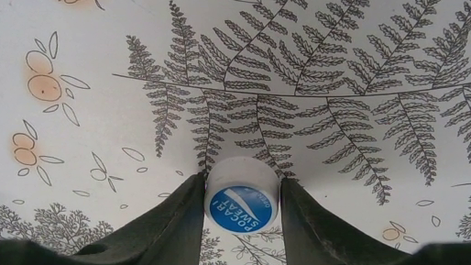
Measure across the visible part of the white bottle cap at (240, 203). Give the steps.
True size: about 3.1 cm
Opposite edges: (239, 233), (244, 157)
Size in pixels = sqrt((244 - 239)^2 + (233 - 157)^2) = 76 px
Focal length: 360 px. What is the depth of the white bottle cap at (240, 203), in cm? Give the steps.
Depth = focal length * true size / size in pixels = 360 * 3.1 / 76 = 14.7 cm
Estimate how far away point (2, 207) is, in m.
0.170
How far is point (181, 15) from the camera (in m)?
0.118
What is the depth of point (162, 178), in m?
0.153
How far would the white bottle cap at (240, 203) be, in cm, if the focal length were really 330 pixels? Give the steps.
Depth = focal length * true size / size in pixels = 330 * 3.1 / 76 = 13.5 cm
